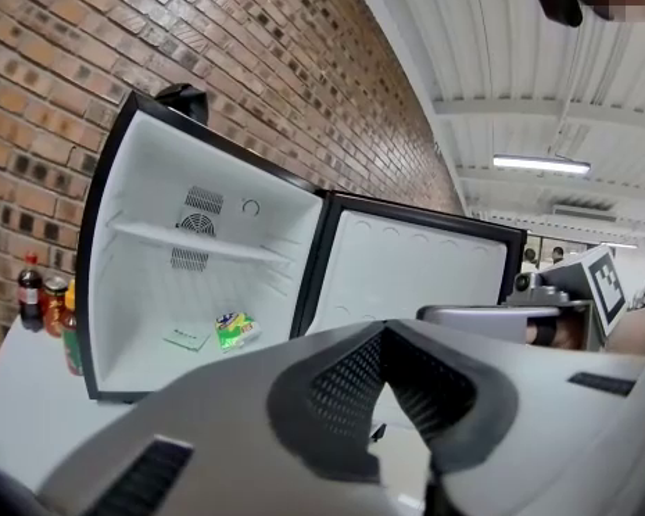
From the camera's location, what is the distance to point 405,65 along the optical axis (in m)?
1.00

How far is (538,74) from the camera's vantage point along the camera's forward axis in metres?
0.62

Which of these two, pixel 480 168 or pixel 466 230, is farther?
pixel 480 168

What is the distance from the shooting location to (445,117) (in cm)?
145.7

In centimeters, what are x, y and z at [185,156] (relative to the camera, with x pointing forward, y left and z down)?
(31.4, 24.1, -15.7)

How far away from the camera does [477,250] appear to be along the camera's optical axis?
0.31 m

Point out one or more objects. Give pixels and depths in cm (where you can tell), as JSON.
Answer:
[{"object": "open fridge", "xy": [199, 269], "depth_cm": 52.3}, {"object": "flat card", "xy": [185, 337]}, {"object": "brick wall", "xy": [131, 32]}, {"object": "bottles", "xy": [36, 289]}, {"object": "strip light", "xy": [541, 164], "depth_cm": 113.0}, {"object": "white ribbed ceiling", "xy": [476, 7]}]

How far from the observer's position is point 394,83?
1010 mm

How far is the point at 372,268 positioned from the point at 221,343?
39.8 cm

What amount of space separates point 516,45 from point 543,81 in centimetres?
41.5

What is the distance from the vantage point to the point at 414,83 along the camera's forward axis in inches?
44.67

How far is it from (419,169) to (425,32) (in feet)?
3.73

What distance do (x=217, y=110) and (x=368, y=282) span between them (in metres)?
0.65

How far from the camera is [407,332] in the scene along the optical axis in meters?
0.09

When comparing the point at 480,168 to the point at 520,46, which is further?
the point at 480,168

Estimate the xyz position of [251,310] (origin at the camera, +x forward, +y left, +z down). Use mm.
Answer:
(592, 195, 144)

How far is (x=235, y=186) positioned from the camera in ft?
1.56
